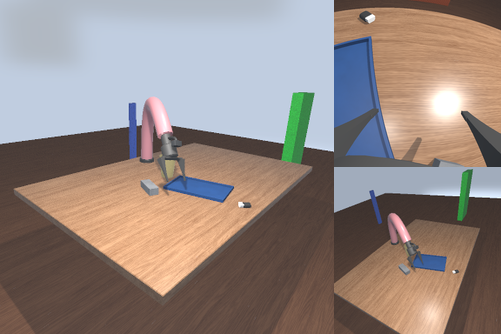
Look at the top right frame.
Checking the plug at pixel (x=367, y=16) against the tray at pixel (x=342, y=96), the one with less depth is the tray.
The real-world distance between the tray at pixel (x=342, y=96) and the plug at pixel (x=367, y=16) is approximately 204 millimeters.
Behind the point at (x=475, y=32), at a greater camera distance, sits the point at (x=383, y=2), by 983 millimeters.
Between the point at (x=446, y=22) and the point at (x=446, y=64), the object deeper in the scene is the point at (x=446, y=22).
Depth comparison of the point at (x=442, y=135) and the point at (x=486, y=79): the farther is the point at (x=486, y=79).
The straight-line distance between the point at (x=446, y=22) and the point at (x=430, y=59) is 153 millimeters.
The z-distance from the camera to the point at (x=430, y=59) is 257 millimeters.
